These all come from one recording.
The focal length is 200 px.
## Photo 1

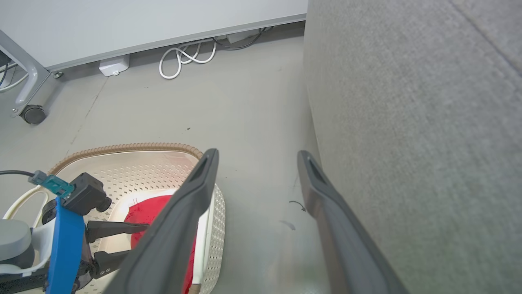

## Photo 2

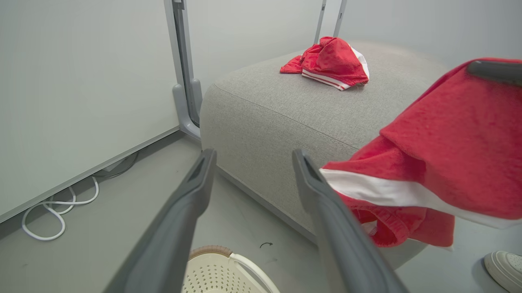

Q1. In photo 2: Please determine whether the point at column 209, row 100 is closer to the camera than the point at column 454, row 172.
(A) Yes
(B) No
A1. (B)

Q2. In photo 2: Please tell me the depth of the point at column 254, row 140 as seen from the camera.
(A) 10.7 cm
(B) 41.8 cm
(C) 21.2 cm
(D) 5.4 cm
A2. (B)

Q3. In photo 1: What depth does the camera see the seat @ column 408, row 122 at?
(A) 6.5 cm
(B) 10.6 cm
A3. (B)

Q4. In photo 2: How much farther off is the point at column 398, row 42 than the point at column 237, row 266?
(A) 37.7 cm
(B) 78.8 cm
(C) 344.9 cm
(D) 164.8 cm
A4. (B)

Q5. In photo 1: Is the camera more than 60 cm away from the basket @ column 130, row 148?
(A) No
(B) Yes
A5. (A)

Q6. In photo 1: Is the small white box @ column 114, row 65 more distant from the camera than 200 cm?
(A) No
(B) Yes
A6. (A)

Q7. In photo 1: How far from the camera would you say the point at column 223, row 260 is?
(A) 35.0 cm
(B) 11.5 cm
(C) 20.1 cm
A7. (A)

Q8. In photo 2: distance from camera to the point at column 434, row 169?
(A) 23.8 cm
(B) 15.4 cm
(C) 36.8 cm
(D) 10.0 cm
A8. (B)

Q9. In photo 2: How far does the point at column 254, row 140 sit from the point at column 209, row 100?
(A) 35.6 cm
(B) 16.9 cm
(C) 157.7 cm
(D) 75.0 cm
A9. (B)

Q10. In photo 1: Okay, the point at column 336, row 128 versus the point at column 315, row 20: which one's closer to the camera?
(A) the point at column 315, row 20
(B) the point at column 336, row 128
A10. (B)

